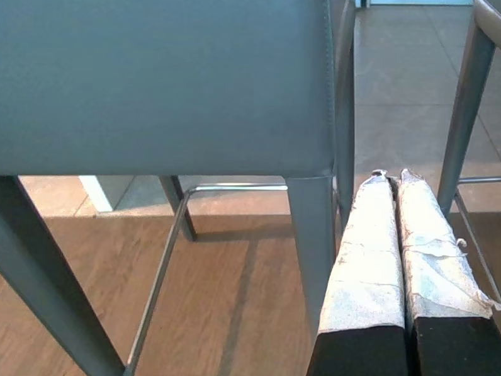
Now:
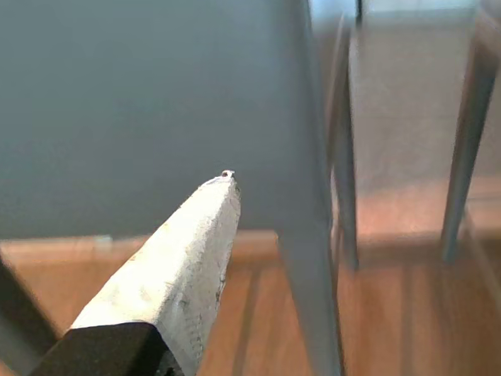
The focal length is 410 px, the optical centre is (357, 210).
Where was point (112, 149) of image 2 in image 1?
[142, 84]
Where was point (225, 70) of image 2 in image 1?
[249, 12]
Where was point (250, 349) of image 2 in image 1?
[246, 314]
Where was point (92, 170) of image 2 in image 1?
[122, 103]
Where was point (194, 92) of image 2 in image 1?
[221, 32]
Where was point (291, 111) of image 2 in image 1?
[305, 54]
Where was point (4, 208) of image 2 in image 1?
[38, 138]
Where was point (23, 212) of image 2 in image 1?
[55, 143]
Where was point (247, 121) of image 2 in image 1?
[265, 62]
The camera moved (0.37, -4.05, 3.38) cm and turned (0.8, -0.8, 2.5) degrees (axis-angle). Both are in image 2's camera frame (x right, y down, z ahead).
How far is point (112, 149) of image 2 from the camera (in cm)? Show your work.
Same point in image 1: (142, 84)
Lens distortion: small
Without the rotation = (142, 84) rotated by (-0.8, 0.8, -2.5) degrees = (145, 100)
Parallax in y = 100 - 149 = -49 px
Pixels from centre = 100 - 210 = -110 px
Depth = (focal length · move down - pixels from centre · move ahead) / parallax = (410 · (-4.05) - (-110) · 3.38) / (-49) = (-1660.5 - (-371.8)) / (-49) = -1288.7 / (-49) = 26.3 cm
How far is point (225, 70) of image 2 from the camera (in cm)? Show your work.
Same point in image 1: (249, 12)
Lens distortion: small
Without the rotation = (249, 12) rotated by (-0.8, 0.8, -2.5) degrees = (247, 24)
Parallax in y = 24 - 70 = -46 px
Pixels from centre = 24 - 210 = -186 px
Depth = (focal length · move down - pixels from centre · move ahead) / parallax = (410 · (-4.05) - (-186) · 3.38) / (-46) = (-1660.5 - (-628.68)) / (-46) = -1031.82 / (-46) = 22.4 cm
